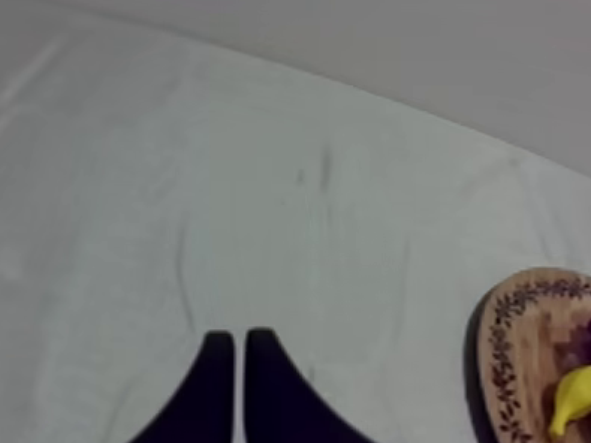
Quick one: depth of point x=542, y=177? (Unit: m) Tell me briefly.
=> Maybe 0.671 meters.
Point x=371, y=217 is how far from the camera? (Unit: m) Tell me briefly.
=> Around 0.493 meters.
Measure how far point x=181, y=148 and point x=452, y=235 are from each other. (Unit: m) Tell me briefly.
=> approx 0.251 meters
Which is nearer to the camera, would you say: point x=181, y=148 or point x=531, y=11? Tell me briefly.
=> Point x=181, y=148, I think.
